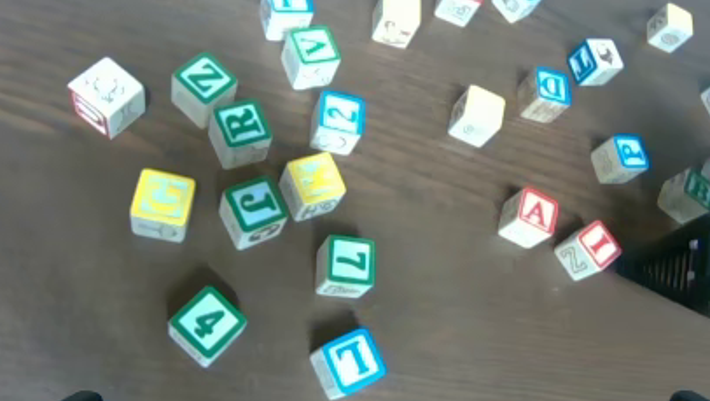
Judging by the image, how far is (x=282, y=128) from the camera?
0.401m

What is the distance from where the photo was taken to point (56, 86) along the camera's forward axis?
1.199ft

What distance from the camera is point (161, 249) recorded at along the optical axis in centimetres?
34.4

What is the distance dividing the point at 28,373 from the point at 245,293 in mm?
120

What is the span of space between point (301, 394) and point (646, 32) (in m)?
0.498

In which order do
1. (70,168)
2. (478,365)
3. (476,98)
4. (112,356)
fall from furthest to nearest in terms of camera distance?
(476,98), (478,365), (70,168), (112,356)

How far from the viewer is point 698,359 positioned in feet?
1.413

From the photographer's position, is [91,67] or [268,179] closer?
[268,179]

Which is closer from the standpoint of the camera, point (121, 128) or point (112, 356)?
point (112, 356)

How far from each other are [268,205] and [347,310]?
84mm

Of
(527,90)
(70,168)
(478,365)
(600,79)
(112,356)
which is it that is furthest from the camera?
(600,79)

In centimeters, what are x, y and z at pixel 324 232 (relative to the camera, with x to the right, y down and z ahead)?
(-2.0, 2.1, 38.0)

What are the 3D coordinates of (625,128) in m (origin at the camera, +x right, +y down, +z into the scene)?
(0.246, -0.065, 0.507)

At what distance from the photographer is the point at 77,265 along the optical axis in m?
0.326

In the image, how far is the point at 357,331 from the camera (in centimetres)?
32.7

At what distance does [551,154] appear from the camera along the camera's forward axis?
0.467m

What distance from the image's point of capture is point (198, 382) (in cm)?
32.0

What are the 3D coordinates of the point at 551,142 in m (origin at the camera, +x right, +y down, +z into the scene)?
(0.165, -0.048, 0.473)

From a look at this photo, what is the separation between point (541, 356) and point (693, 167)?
263 millimetres

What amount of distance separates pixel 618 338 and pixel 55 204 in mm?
394

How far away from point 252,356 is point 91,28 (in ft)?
0.793

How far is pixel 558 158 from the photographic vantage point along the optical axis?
468 mm

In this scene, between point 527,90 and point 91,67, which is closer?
point 91,67
